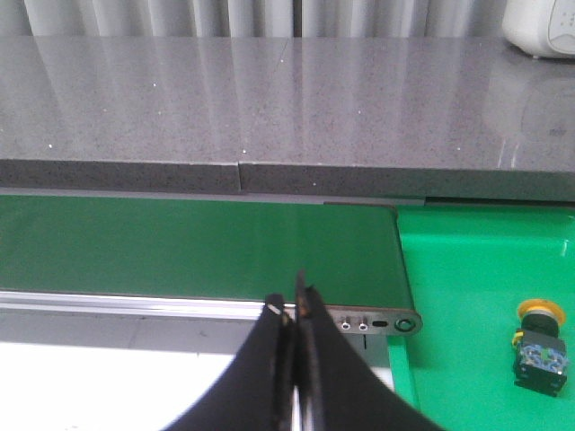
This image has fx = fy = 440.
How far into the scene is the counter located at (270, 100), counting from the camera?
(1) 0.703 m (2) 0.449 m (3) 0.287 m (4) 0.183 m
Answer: (1)
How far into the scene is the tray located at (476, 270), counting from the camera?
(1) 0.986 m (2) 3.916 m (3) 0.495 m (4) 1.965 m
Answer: (3)
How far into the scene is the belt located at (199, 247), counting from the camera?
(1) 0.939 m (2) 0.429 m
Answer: (2)
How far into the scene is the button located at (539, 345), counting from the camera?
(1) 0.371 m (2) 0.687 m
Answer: (1)
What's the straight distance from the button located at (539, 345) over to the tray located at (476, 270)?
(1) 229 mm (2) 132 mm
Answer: (2)
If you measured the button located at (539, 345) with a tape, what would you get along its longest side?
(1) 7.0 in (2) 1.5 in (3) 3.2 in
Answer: (3)
